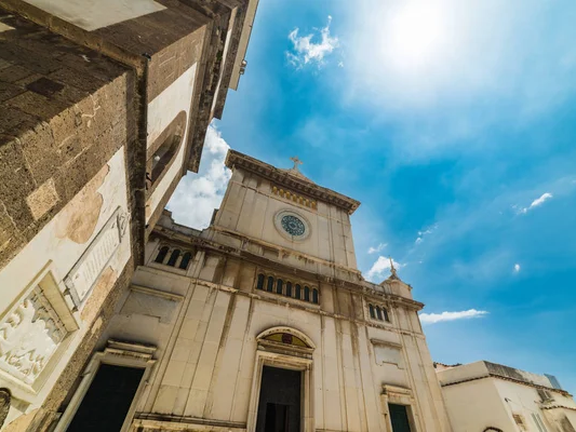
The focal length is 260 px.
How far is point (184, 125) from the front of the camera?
26.0 ft

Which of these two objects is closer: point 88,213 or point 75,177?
point 75,177

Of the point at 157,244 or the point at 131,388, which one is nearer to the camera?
the point at 131,388

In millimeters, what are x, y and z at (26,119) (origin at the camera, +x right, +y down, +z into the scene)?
(-2599, -962, 2638)

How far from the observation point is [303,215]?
16.0 meters

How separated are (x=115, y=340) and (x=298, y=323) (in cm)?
646

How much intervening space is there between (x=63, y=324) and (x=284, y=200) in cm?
1256

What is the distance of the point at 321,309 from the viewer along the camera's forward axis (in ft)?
38.3

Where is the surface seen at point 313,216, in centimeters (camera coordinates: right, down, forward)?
(169, 5, 1639)

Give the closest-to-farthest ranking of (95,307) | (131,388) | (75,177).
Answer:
(75,177) → (95,307) → (131,388)

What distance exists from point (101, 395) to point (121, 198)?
19.6 ft

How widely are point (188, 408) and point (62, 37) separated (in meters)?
9.18

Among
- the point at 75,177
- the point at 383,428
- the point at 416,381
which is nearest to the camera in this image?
the point at 75,177

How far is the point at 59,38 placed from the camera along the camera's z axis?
12.4 feet

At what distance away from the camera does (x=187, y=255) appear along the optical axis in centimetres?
1078

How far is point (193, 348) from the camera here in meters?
8.69

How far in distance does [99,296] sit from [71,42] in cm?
468

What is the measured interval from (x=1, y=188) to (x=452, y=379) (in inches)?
874

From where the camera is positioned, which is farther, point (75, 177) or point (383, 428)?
point (383, 428)

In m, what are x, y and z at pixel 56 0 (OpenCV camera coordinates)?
(-3.55, -3.32, 4.07)

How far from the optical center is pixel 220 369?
8.65 metres

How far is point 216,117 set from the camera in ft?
41.4

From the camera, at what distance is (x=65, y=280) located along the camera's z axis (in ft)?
12.9
